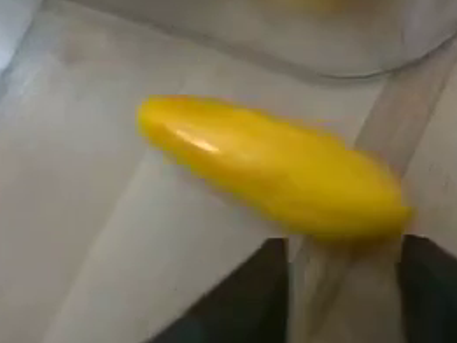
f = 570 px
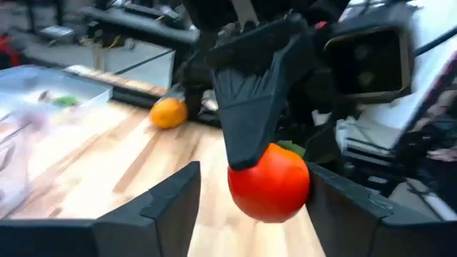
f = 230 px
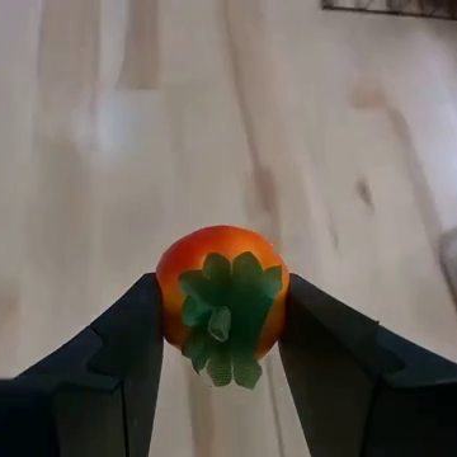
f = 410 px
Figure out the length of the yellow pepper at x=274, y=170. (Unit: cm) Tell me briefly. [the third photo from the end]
Roughly 6.0 centimeters.
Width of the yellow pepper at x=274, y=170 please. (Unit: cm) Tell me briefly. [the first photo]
I'd put it at 2.0 centimeters.
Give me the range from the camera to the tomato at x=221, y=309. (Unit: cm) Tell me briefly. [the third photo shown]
It's about 9.0 centimeters away.
